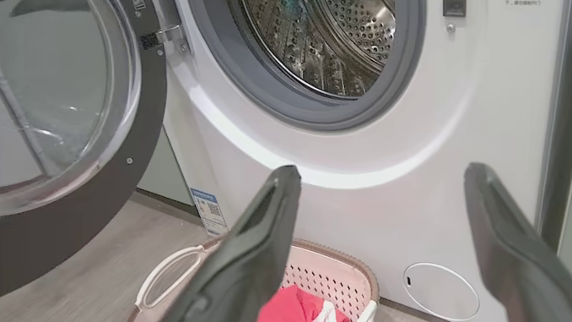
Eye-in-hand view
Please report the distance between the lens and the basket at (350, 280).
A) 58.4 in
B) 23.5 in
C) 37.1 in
B) 23.5 in
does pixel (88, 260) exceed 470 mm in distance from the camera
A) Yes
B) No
A) Yes
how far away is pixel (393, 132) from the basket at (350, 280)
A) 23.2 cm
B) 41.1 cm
A) 23.2 cm
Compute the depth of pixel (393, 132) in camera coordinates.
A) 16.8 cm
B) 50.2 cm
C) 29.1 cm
B) 50.2 cm
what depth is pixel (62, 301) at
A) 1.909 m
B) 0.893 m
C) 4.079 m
B) 0.893 m
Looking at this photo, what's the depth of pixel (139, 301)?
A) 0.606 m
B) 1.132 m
A) 0.606 m
